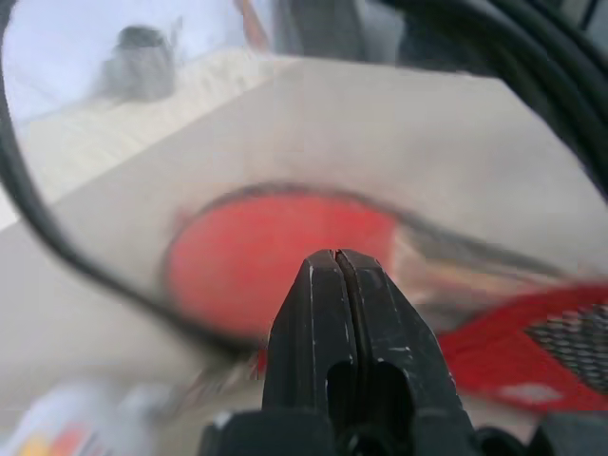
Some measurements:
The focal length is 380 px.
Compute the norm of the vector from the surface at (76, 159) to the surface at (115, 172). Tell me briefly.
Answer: Approximately 75mm.
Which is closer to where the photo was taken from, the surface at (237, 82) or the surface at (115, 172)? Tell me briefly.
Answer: The surface at (115, 172).
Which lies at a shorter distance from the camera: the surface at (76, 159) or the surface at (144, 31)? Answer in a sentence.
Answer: The surface at (76, 159) is nearer the lens.
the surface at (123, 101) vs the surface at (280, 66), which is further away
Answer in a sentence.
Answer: My answer is the surface at (280, 66).
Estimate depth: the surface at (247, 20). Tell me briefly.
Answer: Depth: 938mm.
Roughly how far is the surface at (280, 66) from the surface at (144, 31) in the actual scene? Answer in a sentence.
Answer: My estimate is 273mm.
